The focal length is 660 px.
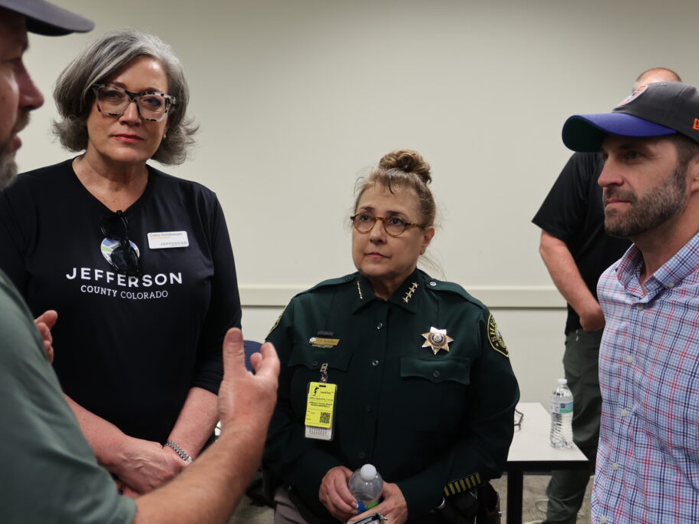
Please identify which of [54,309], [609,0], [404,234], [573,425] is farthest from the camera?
[609,0]

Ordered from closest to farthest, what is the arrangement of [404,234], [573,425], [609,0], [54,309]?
[54,309], [404,234], [573,425], [609,0]

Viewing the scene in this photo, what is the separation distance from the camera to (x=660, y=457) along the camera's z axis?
4.70 ft

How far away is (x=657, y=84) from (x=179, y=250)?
1.23m

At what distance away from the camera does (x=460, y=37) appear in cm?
381

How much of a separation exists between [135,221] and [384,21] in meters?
2.63

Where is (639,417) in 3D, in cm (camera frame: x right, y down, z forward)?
(65, 35, 150)

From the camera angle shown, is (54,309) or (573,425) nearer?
(54,309)

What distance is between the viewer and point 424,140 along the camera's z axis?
3878mm

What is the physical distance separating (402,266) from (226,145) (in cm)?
227

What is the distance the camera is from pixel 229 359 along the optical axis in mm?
1030

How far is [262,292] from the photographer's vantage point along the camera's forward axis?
397 centimetres

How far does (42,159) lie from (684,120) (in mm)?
3543

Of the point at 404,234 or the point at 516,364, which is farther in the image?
the point at 516,364

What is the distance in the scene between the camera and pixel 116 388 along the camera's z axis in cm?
156

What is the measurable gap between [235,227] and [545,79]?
2006 mm

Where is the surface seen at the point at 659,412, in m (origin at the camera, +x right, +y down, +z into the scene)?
(0.66, 0.32, 1.42)

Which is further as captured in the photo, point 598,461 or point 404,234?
point 404,234

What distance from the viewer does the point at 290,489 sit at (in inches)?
74.9

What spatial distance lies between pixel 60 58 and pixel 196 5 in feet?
2.83

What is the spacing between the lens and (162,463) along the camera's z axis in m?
1.51

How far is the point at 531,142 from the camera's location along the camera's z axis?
386 cm

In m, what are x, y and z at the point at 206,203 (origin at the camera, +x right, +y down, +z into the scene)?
(-0.38, -0.16, 1.77)
